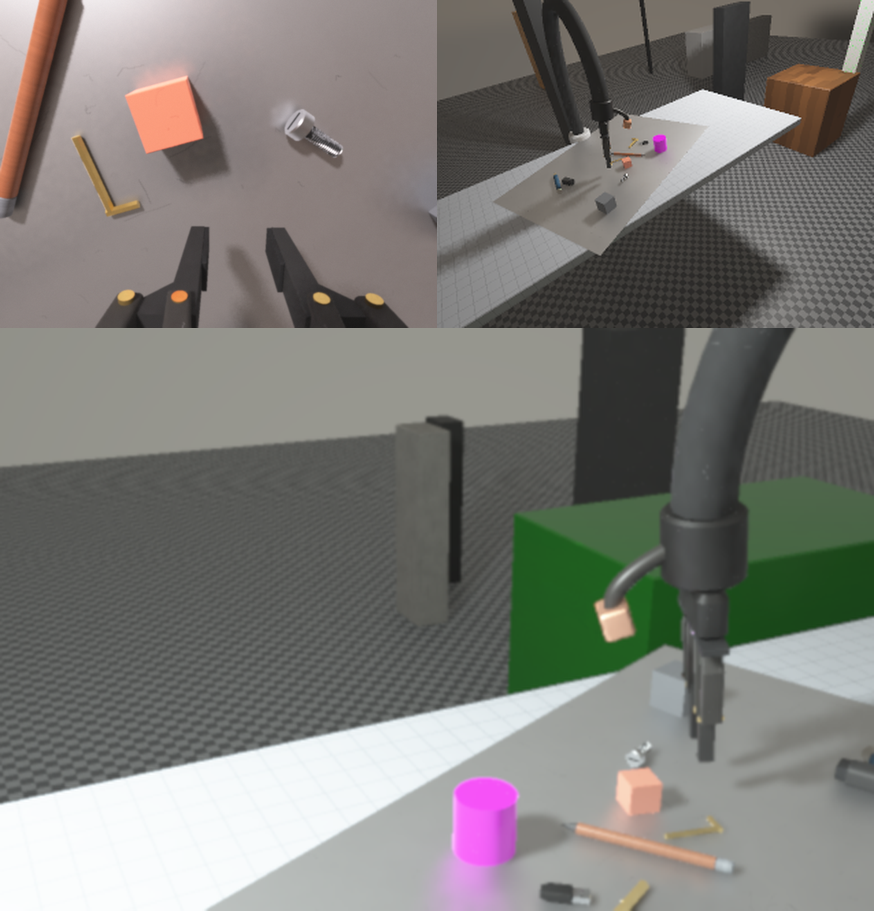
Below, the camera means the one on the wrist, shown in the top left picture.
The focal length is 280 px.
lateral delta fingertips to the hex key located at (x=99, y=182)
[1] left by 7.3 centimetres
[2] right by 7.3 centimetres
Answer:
1
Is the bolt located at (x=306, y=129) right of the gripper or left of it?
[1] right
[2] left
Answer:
1
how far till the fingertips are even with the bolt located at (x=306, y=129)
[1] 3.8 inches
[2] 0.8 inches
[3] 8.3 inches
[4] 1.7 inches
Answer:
2
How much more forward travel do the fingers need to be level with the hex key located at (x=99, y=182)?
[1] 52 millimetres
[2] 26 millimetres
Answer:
2
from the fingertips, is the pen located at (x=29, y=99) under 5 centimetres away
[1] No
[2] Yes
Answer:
1
